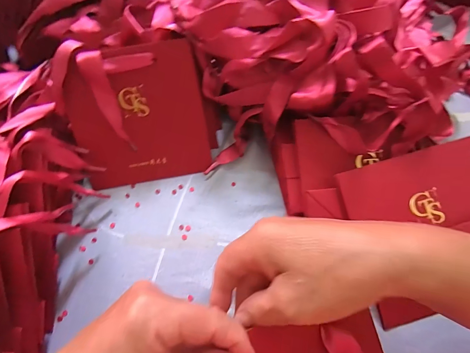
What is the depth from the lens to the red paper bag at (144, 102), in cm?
29.6
